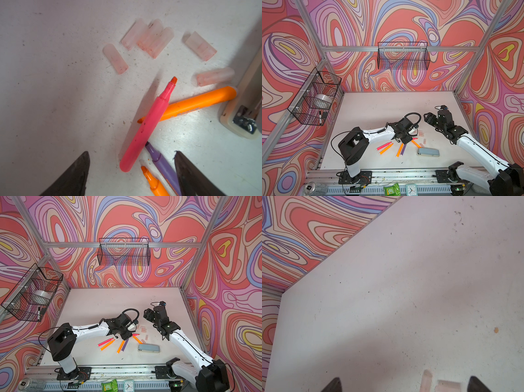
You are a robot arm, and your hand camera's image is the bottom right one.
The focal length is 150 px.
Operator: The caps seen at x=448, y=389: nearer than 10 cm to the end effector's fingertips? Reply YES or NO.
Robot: NO
